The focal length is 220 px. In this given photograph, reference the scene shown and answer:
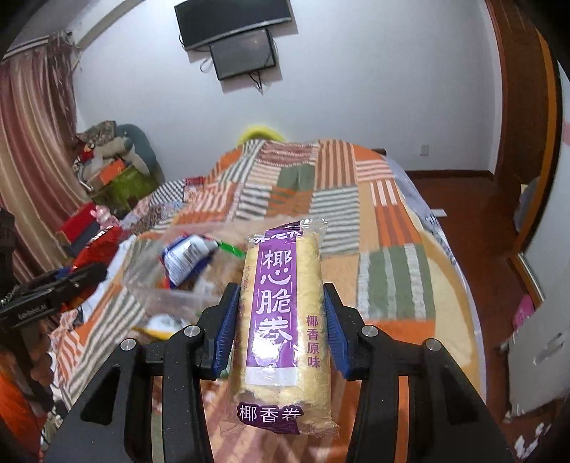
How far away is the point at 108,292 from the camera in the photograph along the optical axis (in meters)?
0.416

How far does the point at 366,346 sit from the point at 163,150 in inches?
74.53

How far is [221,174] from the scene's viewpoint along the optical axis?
0.665 meters

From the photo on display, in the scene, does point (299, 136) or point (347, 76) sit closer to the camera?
point (347, 76)

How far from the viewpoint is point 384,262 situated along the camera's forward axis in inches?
10.61

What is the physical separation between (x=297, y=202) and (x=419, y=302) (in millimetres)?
402

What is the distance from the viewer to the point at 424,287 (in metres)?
0.221

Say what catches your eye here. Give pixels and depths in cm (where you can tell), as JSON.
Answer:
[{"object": "blue-and-white packet", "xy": [188, 256], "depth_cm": 28.7}, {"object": "clear plastic bag", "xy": [167, 281]}, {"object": "wooden floor", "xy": [480, 221]}]

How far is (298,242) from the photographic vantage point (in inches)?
4.72

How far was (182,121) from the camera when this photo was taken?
4.484 ft

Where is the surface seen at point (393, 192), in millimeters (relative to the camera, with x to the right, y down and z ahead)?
(269, -104, 463)

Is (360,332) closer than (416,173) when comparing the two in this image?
Yes

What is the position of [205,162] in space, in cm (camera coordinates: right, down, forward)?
(-57.2, -57.6, 158.4)

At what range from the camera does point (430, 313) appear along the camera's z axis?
19.8 centimetres

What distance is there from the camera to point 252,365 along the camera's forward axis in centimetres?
8.0

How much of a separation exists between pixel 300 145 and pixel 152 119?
4.477ft

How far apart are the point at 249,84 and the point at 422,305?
149.9cm

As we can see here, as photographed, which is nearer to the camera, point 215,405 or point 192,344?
point 192,344
